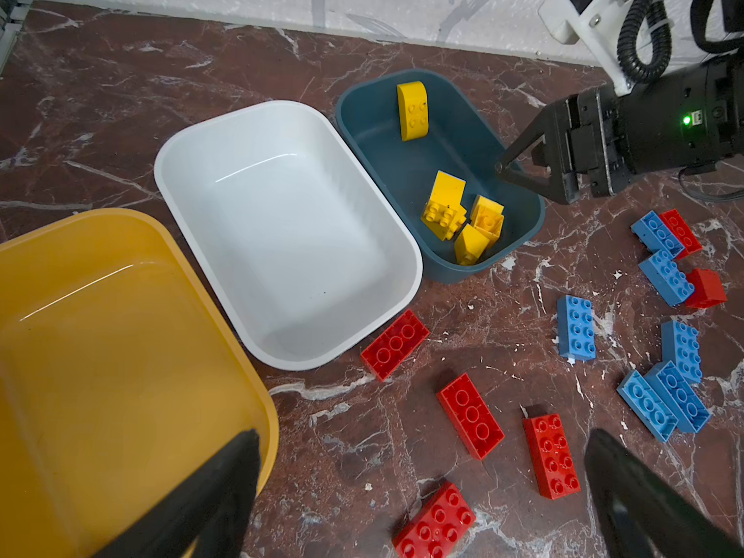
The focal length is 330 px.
If you were aiming the camera, would you swing it right or left to put the mustard yellow container at pixel [107, 384] dead centre?
Answer:
left
If you were moving the mustard yellow container at pixel [107, 384] instead, would you move it right or left, as the camera sees it, to put it dead centre?
Answer:
right
